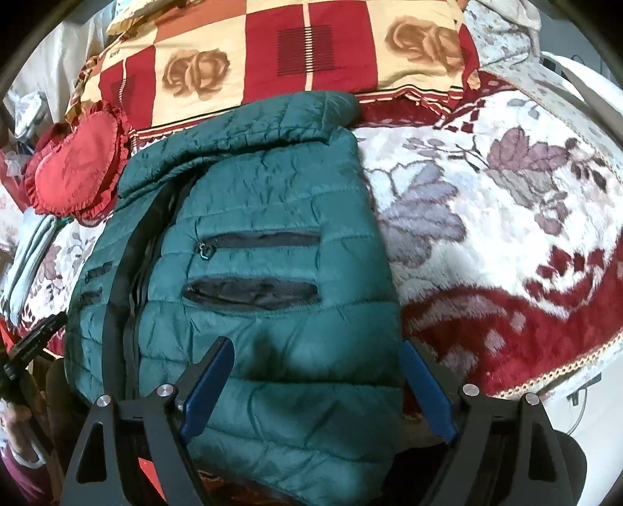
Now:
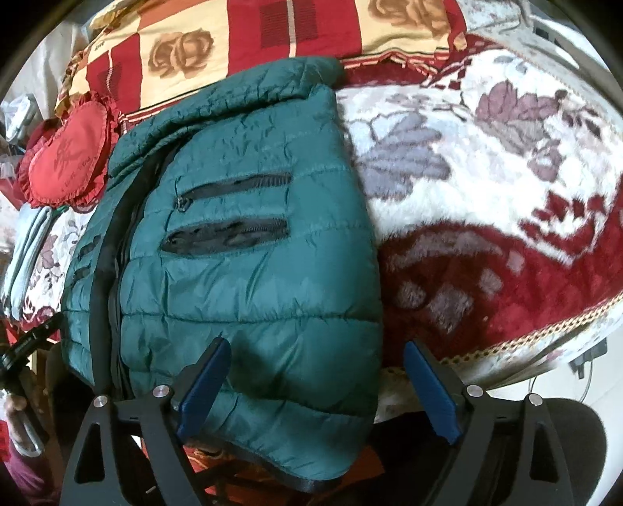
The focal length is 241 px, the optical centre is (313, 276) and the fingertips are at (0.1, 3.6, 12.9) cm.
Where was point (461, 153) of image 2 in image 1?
[475, 211]
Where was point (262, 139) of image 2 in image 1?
[287, 188]
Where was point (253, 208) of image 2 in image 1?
[283, 269]
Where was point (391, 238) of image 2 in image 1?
[410, 302]
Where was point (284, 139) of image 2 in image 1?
[310, 192]
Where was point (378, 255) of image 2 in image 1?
[402, 325]
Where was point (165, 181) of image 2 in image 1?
[183, 219]
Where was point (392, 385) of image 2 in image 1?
[407, 429]
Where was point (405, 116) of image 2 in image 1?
[423, 167]
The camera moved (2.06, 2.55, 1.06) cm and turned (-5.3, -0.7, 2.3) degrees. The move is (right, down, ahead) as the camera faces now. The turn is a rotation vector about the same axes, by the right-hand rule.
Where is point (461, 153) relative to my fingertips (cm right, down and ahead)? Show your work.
Same point in image 1: (475, 211)
Lens distortion: too large to triangulate
Depth ≈ 16.6 cm
Right of the camera ≈ 13.3 cm
Down from the camera ≈ -11.1 cm
Offset = (right, down, depth) - fingertips = (13.3, -11.1, 16.6) - (0.1, 3.6, 12.9) = (13.2, -14.7, 3.7) cm
Between the fingers? no
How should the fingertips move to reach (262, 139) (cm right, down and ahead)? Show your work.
Same point in image 1: (287, 188)
Lens distortion: too large to triangulate
Depth ≈ 18.5 cm
Right of the camera ≈ -4.5 cm
Down from the camera ≈ -12.1 cm
Offset = (right, down, depth) - fingertips = (-4.5, -12.1, 18.5) - (0.1, 3.6, 12.9) = (-4.6, -15.7, 5.6) cm
Between the fingers? no
